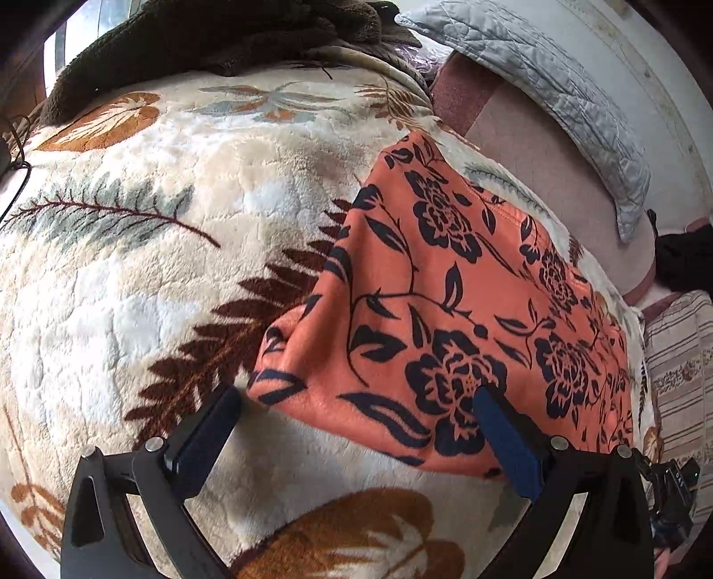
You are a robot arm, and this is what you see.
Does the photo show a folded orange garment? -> Yep
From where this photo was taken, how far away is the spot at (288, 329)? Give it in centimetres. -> Approximately 11.4 cm
